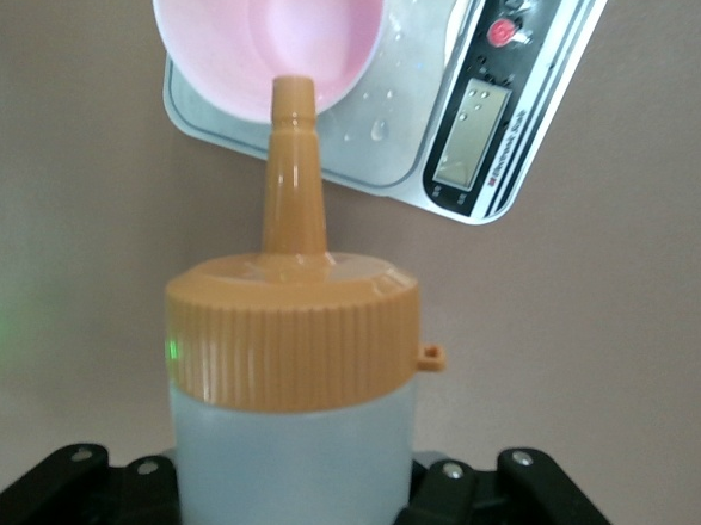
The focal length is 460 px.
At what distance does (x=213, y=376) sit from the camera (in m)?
0.07

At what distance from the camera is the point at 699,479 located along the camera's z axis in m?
0.32

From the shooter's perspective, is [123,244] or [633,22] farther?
[123,244]

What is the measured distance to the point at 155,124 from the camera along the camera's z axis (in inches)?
11.61

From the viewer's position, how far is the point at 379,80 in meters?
0.22

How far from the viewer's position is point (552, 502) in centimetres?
8.9

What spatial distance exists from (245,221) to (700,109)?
266mm

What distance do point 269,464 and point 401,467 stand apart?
0.117 ft

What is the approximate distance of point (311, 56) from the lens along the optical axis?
0.706 feet

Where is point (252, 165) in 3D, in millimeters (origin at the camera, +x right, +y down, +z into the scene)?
(-63, -62, 294)

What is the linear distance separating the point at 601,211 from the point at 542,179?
0.04 meters

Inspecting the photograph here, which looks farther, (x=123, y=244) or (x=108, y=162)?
(x=123, y=244)

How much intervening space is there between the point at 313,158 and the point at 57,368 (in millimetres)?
372

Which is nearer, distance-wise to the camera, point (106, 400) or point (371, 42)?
point (371, 42)

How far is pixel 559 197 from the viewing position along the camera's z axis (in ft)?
0.87

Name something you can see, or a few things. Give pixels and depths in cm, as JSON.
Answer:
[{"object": "cup", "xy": [268, 34], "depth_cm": 20.5}]

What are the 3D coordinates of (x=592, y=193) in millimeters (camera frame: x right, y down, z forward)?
(137, -39, 261)

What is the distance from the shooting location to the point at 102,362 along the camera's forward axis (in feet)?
1.29
